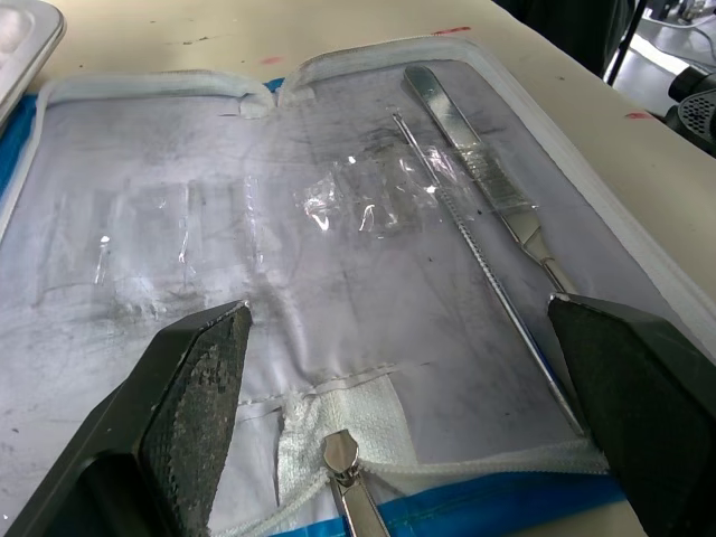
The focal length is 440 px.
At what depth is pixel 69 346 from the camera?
0.100 metres

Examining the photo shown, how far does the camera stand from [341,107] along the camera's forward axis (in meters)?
0.156

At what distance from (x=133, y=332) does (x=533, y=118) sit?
0.138 m

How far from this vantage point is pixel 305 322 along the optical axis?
0.101m

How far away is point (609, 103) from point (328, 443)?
157 millimetres

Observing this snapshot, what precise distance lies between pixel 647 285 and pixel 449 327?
0.158 feet

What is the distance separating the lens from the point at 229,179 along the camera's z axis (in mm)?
134

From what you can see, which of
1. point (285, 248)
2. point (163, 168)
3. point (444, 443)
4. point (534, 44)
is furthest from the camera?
point (534, 44)

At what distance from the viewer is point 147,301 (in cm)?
10.7

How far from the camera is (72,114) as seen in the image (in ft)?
0.534

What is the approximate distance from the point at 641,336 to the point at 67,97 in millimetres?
199

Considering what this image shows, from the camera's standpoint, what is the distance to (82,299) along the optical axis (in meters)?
0.108

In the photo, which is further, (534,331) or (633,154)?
(633,154)

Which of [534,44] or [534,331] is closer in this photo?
[534,331]

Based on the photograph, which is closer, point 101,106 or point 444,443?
point 444,443

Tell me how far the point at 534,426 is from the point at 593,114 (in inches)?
4.88

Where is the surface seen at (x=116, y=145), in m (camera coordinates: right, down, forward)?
(-0.084, -0.042, 0.150)

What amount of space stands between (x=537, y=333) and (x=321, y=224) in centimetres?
6.1

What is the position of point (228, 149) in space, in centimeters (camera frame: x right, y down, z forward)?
(-4.3, -3.9, 14.5)

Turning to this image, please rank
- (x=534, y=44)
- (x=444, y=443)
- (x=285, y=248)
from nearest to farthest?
(x=444, y=443)
(x=285, y=248)
(x=534, y=44)

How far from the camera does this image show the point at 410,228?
117mm

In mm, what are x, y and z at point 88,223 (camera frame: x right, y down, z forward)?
(-78, -13, 126)

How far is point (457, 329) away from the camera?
98 millimetres
